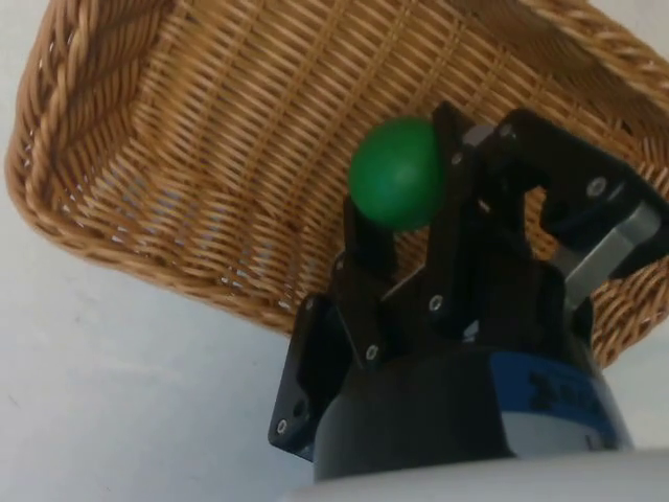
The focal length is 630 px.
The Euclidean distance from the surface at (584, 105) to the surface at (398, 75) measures 3.4 inches.
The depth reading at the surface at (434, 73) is 11.0 inches.
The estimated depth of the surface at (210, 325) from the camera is 14.9 inches.
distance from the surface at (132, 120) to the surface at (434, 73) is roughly 5.3 inches
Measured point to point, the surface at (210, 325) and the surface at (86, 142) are 5.8 inches apart.
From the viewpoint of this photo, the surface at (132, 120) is 11.2 inches away.
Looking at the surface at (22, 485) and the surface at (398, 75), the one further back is the surface at (22, 485).
